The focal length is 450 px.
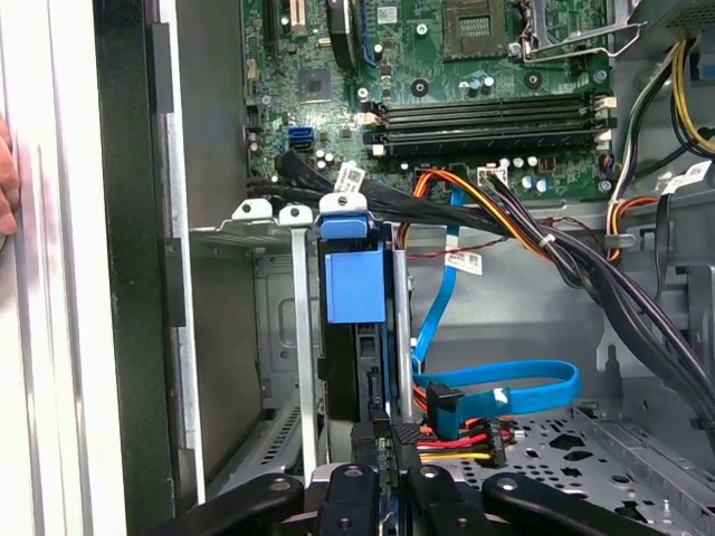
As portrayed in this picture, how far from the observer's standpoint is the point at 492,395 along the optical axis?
6.81 inches

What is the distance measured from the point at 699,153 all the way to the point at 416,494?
0.903 feet

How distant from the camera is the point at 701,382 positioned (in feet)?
0.606

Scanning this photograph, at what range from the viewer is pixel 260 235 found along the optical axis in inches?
8.01

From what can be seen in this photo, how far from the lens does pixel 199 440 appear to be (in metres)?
0.161

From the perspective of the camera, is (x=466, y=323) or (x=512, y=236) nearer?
(x=512, y=236)

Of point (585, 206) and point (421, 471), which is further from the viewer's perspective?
point (585, 206)

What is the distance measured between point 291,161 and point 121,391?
6.10 inches

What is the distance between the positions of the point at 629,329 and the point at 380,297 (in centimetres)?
11.9

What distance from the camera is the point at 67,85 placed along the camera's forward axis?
337mm

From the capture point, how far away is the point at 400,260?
175mm

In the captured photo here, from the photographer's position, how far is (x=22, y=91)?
0.340m

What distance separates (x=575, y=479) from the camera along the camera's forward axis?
22.3cm

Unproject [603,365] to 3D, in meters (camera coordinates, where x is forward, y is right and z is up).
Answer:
(0.256, 0.145, -0.054)

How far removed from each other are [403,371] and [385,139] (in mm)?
171

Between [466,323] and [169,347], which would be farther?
[466,323]

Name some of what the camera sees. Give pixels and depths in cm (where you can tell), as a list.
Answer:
- blue data cable (503, 391)
- grey drive cage (268, 290): 32.4 cm
- disk (355, 335): 17.0 cm

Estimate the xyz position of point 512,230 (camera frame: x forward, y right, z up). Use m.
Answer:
(0.244, 0.087, 0.023)
